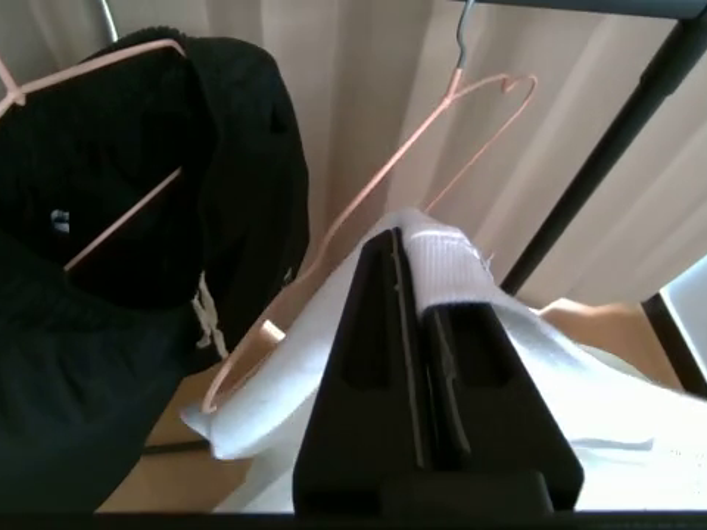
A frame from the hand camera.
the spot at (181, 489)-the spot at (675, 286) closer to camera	The spot at (181, 489).
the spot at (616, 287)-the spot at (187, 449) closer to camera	The spot at (187, 449).
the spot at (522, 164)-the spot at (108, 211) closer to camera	The spot at (108, 211).
